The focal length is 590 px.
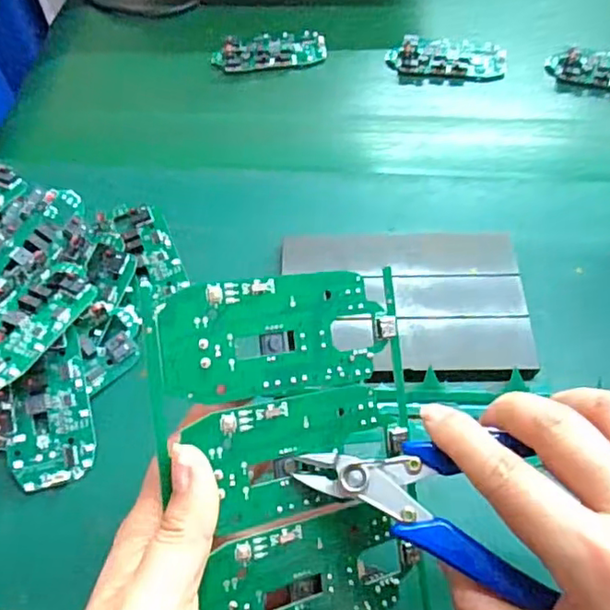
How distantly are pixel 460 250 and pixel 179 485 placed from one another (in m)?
0.248

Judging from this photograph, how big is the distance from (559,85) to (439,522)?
406 mm

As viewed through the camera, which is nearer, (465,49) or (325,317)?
(325,317)

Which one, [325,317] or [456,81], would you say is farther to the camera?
[456,81]

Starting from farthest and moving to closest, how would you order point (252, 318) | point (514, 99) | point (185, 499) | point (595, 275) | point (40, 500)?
point (514, 99)
point (595, 275)
point (40, 500)
point (252, 318)
point (185, 499)

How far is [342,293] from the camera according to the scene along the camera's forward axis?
0.247 metres

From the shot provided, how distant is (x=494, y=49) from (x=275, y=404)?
0.409 m

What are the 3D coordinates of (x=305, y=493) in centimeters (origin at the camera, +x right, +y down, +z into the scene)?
(0.0, 7.4, 23.5)

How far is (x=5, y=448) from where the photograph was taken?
1.055 feet

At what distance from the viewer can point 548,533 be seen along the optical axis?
18.5cm

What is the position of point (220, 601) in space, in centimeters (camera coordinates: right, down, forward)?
(-3.1, 10.8, 21.6)

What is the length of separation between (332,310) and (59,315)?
178 millimetres

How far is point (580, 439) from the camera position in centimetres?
19.7

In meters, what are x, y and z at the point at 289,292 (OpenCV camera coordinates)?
(-0.006, -0.005, 0.236)

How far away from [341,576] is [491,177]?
297 mm

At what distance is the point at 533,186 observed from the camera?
417 mm

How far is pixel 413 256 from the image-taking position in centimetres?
38.1

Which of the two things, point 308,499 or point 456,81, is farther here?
point 456,81

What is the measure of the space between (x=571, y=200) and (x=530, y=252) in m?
0.055

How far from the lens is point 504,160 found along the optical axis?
0.433m

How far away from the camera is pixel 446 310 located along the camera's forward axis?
0.360m

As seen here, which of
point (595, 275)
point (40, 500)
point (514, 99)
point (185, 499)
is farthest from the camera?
point (514, 99)

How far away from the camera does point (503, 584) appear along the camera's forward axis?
0.682 ft
